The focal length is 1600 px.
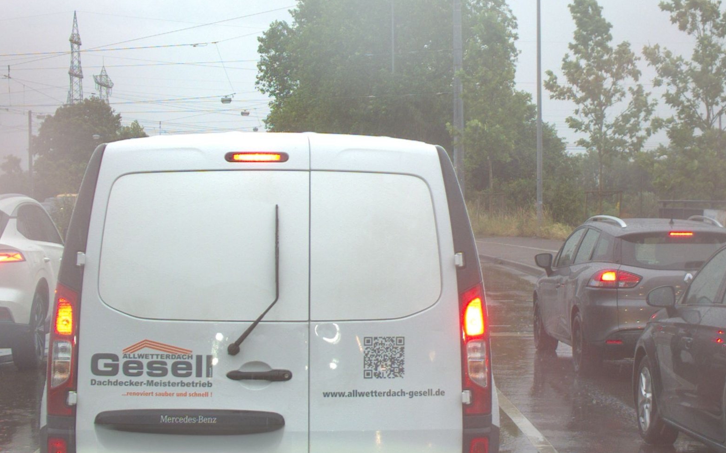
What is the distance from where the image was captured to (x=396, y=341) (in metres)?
5.81

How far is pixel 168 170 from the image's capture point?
5854 mm

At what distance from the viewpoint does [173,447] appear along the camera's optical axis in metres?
5.73

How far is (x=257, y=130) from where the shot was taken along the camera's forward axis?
19.0 feet

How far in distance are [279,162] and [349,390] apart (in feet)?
2.85

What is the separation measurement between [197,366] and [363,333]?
0.61m

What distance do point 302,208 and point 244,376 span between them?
25.2 inches

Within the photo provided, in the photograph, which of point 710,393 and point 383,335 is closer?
point 383,335

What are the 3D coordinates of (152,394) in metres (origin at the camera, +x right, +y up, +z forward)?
(-0.76, -0.60, 5.75)

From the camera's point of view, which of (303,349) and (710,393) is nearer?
(303,349)

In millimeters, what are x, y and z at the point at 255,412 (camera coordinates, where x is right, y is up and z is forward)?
(-387, -666, 5739)

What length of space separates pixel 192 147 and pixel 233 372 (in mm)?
833

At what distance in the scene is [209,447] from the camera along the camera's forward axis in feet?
18.8

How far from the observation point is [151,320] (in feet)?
18.9

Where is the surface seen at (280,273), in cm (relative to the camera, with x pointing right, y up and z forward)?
(-30, -17, 577)

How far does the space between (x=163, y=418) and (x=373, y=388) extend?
2.50 ft

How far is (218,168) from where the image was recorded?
586 centimetres

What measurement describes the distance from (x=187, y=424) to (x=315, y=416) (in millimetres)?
465

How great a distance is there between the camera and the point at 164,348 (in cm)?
577

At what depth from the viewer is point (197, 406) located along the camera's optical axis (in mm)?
5759

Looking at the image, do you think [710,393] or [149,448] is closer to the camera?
[149,448]
